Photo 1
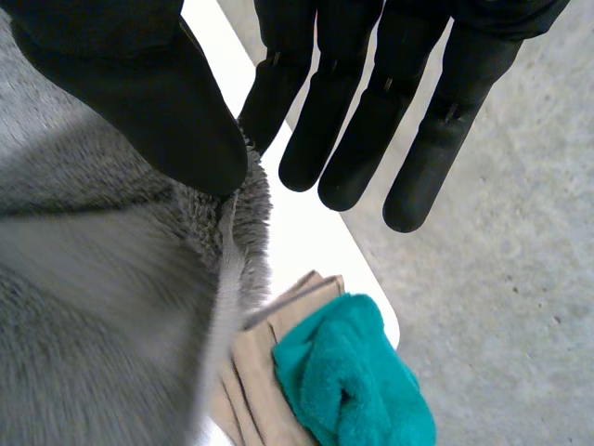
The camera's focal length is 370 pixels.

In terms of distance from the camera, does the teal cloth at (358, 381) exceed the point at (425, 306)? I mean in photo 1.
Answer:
No
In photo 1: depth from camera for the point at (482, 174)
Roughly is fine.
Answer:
Approximately 57cm
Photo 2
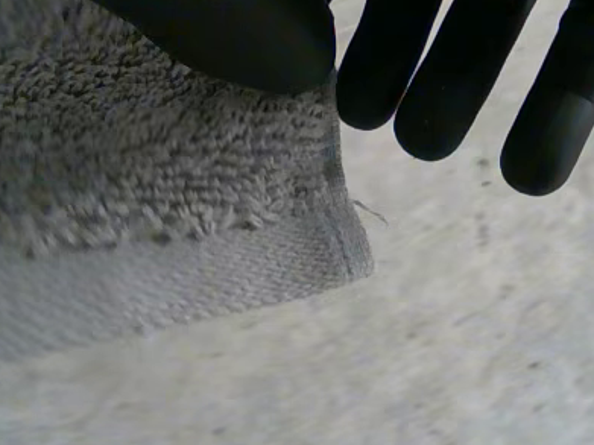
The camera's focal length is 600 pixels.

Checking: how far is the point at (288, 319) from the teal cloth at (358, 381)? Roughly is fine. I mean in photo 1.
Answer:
Approximately 13cm
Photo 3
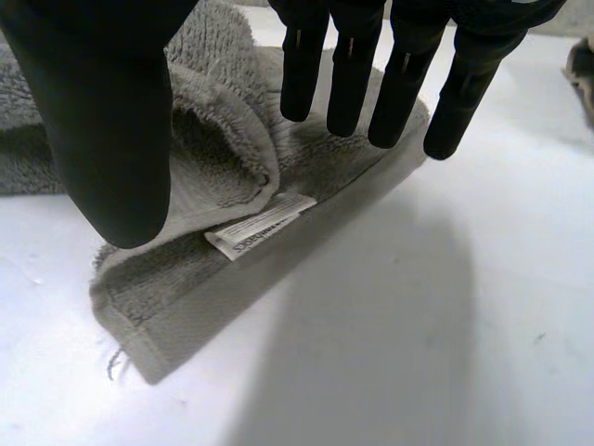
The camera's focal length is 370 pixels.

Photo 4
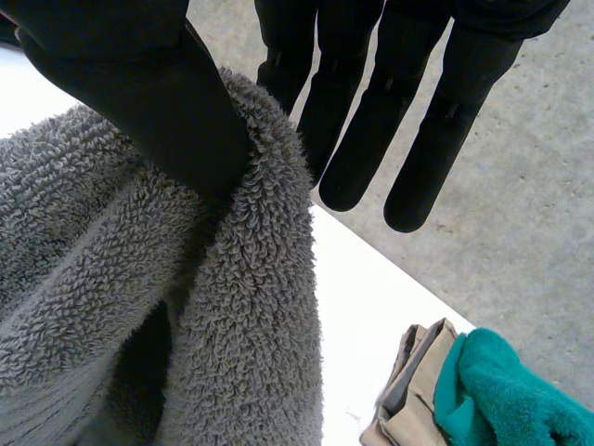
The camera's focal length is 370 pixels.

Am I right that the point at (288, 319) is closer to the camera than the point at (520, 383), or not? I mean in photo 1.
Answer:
Yes
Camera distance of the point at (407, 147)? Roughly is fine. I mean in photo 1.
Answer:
Approximately 61cm
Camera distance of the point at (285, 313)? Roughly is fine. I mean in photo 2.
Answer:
Approximately 58cm
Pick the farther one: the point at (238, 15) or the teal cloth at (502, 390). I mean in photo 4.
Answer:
The point at (238, 15)
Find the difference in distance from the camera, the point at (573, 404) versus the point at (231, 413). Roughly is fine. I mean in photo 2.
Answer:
Approximately 16cm
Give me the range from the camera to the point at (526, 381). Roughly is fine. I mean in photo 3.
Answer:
Approximately 13cm
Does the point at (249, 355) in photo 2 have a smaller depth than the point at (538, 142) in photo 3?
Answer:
No
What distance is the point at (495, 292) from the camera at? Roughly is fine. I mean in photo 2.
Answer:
Approximately 67cm
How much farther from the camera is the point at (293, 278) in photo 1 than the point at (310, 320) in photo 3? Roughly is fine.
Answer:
35cm
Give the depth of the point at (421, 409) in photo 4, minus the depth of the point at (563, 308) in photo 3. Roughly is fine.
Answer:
15cm
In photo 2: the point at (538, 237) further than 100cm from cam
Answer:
No
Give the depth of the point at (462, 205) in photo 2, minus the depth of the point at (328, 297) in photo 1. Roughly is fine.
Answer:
22cm
